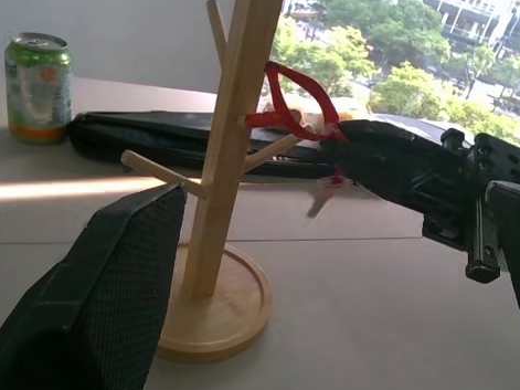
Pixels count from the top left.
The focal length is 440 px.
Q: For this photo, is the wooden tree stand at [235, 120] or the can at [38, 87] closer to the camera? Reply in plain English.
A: It's the wooden tree stand.
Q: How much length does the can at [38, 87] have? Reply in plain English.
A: Best guess, 0.12m.
